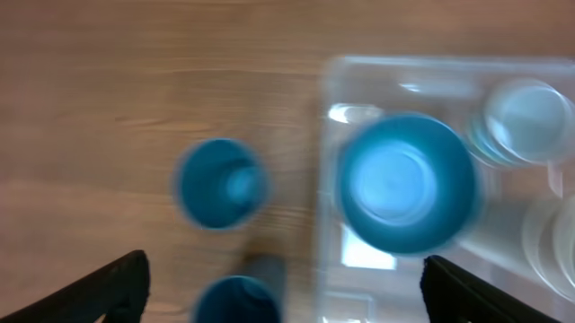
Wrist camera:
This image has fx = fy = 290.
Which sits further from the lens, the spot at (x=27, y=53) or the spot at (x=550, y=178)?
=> the spot at (x=27, y=53)
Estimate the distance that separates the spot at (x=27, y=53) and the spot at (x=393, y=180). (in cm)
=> roughly 64.7 centimetres
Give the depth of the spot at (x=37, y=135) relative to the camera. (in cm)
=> roughly 48.6 centimetres
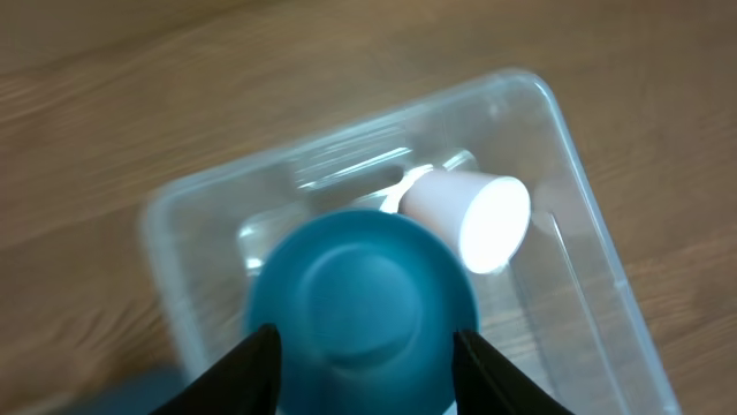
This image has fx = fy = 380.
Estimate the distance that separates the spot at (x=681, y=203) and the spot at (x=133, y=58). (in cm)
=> roughly 58.7 centimetres
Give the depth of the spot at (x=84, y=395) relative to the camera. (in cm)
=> roughly 34.8 centimetres
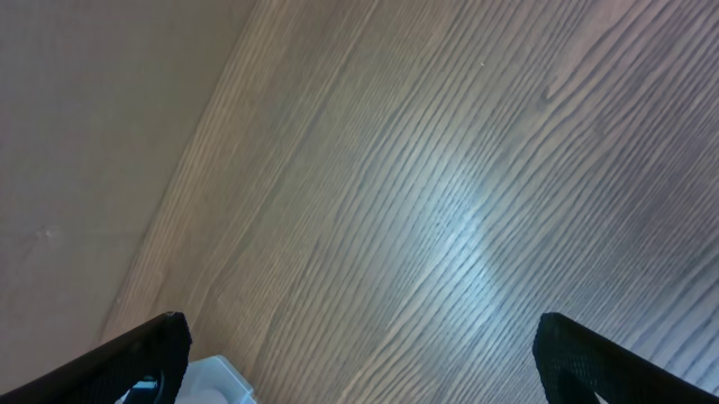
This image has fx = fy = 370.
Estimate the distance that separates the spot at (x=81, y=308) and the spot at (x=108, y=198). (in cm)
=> roughly 19.6 centimetres
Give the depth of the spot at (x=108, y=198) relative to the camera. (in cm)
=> roughly 47.3 centimetres
